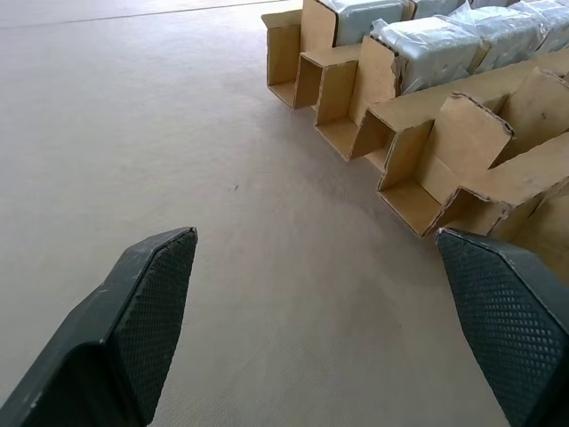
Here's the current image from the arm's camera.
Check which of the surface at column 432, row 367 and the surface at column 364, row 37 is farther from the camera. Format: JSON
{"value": "surface at column 364, row 37"}
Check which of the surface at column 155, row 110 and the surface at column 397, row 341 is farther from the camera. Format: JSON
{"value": "surface at column 155, row 110"}
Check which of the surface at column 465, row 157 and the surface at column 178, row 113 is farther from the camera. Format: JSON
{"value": "surface at column 178, row 113"}
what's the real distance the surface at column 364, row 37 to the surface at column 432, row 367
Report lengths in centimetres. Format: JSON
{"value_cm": 12.2}
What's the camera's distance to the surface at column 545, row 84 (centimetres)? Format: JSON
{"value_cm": 13.4}
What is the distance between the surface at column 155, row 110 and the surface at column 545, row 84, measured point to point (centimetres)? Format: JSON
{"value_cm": 16.7}
